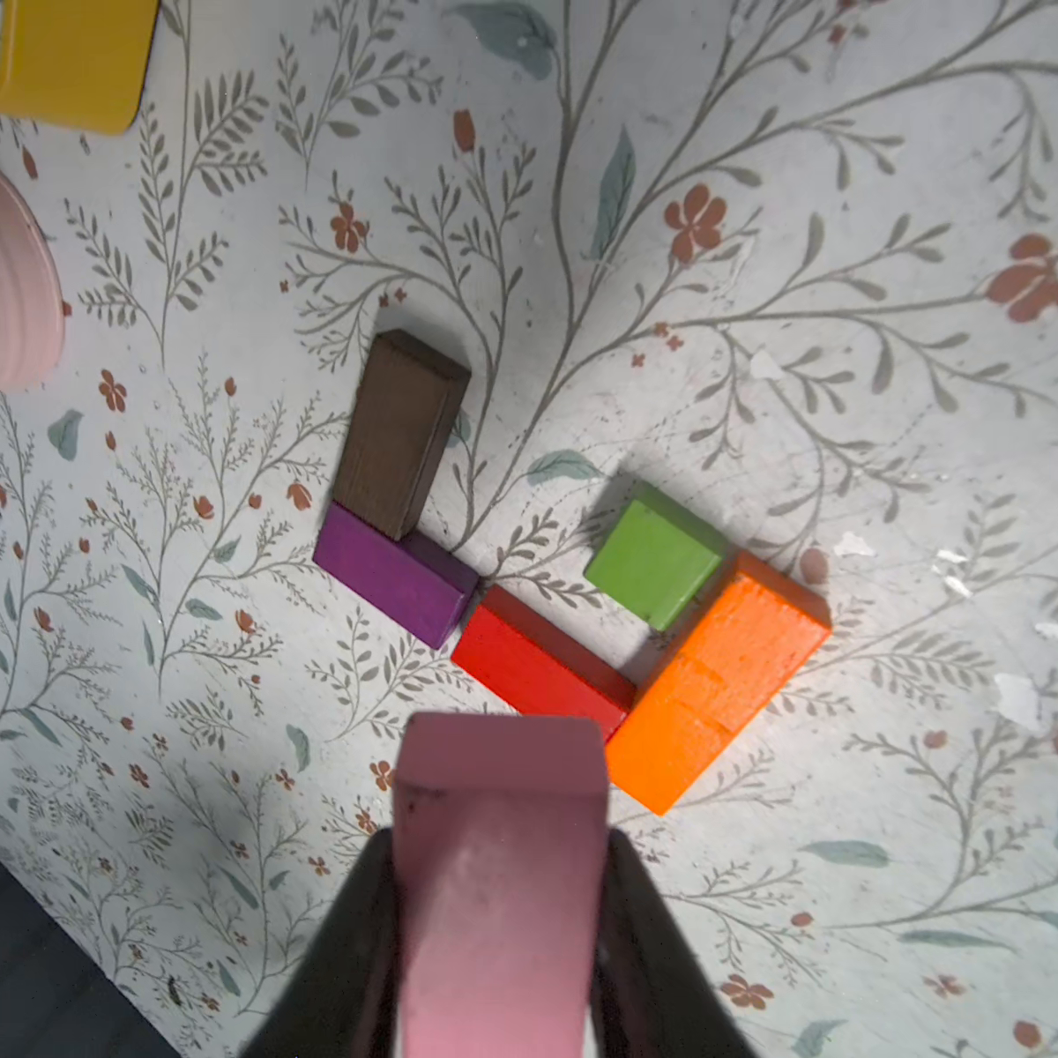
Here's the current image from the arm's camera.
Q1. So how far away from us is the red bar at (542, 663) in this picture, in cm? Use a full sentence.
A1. The distance from the camera to the red bar at (542, 663) is 20.2 cm.

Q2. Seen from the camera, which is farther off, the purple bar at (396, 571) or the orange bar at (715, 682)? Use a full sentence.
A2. Between the orange bar at (715, 682) and the purple bar at (396, 571), the one that lies farther from the camera is the purple bar.

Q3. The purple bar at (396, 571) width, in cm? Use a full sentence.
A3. A gripper closing on the purple bar at (396, 571) needs an opening of about 3.1 cm.

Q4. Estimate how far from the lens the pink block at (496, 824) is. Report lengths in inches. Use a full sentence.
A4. Seen from the camera, the pink block at (496, 824) lies at a depth of 3.0 in.

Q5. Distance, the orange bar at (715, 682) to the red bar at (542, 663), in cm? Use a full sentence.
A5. The orange bar at (715, 682) and the red bar at (542, 663) are 5.6 cm apart.

